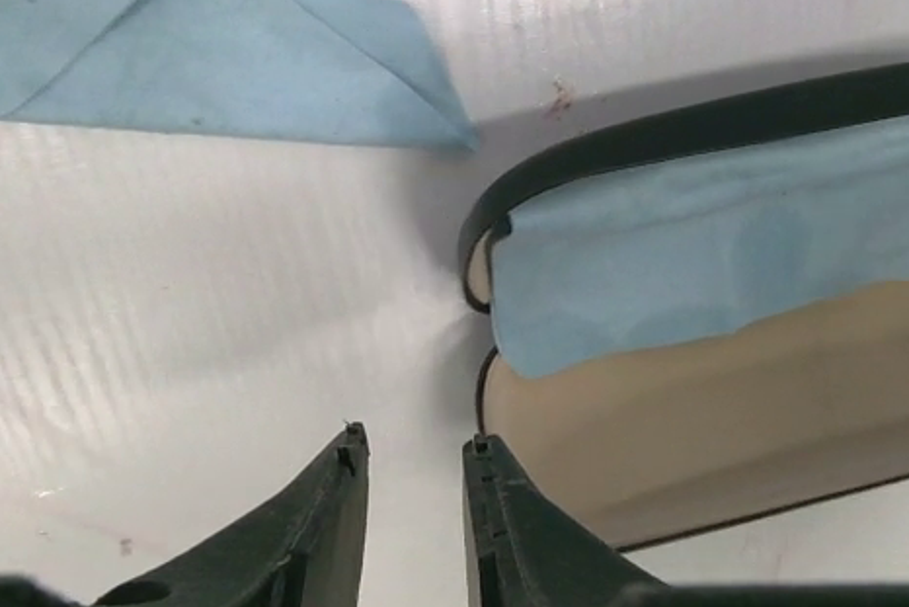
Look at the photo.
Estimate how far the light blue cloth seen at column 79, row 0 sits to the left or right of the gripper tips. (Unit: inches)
My estimate is 2.5 inches to the left.
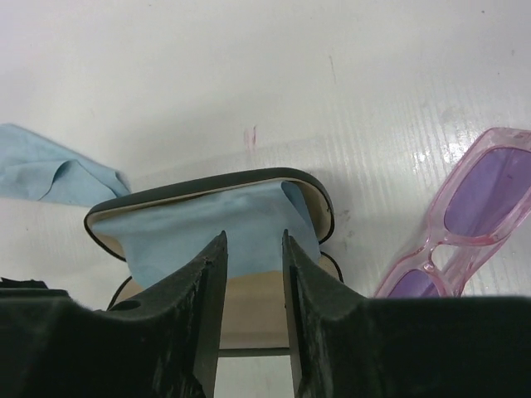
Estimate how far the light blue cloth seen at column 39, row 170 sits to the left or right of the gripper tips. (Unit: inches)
My estimate is 7.2 inches to the left.
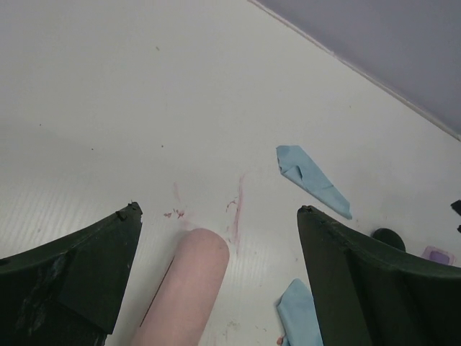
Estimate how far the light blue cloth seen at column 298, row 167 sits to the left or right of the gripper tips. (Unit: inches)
My estimate is 4.5 inches to the right.
